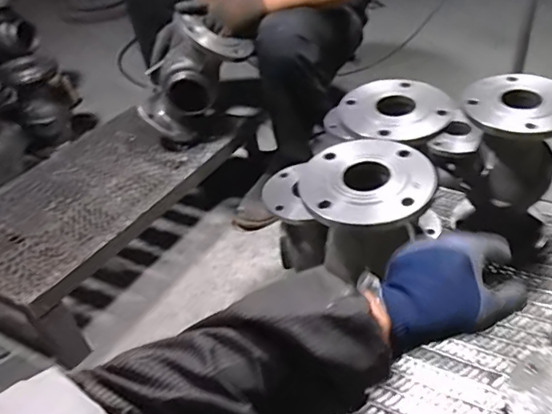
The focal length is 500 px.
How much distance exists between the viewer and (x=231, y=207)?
4.528ft

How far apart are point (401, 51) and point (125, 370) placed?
4.220 ft

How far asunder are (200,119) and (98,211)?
1.042 feet

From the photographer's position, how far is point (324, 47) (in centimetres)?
110.3

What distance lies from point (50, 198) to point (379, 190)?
0.827m

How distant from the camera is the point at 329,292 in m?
0.349

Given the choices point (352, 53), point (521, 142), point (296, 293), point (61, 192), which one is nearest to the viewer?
point (296, 293)

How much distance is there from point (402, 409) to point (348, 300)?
0.411 meters

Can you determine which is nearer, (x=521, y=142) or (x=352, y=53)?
(x=521, y=142)

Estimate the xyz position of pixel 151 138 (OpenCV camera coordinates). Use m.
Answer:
(-0.313, -0.177, 1.379)

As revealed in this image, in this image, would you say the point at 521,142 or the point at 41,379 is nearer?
the point at 41,379

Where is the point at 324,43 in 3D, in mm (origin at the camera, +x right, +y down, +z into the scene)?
(112, -360, 1101)

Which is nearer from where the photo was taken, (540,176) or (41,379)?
(41,379)

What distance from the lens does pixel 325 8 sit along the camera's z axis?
109.4cm

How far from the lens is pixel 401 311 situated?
36.3cm

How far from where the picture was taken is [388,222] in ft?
1.924

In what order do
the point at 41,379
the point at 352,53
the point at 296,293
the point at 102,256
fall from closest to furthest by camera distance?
the point at 41,379 < the point at 296,293 < the point at 102,256 < the point at 352,53

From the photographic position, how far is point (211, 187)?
1.478 m

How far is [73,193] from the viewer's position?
1192mm

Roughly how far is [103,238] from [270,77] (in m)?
0.503

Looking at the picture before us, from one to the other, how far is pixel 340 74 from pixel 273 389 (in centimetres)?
123.0

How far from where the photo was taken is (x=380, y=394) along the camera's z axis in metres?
0.688

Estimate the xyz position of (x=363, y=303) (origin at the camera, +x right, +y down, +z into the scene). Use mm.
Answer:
(63, 68, 345)
